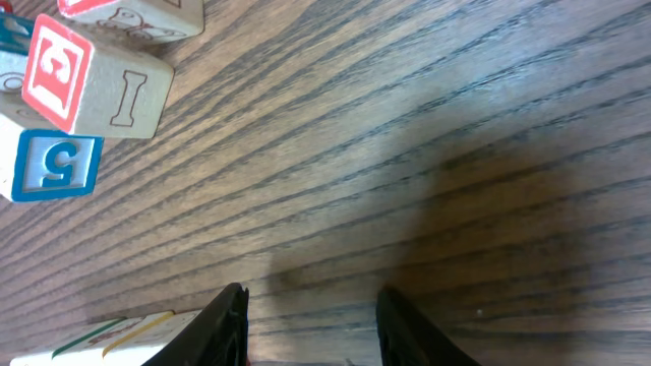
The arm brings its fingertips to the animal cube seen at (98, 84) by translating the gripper 7 cm left, 6 cm up and 3 cm forward.
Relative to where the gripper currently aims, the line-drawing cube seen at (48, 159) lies 11 cm left and 3 cm up.
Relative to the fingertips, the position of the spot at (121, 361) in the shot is lower.
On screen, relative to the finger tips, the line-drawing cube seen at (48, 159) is higher.
